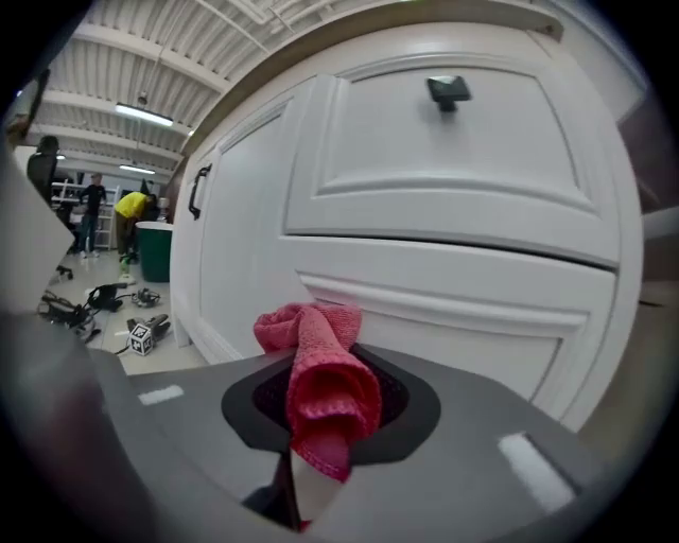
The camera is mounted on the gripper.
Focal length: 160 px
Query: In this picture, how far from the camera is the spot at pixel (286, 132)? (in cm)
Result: 16.1 centimeters
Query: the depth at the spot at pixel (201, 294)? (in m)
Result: 0.279 meters
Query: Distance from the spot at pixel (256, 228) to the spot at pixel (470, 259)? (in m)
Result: 0.217 meters
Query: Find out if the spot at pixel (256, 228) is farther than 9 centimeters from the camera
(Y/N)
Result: Y
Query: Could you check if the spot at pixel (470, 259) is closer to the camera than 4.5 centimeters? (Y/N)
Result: N
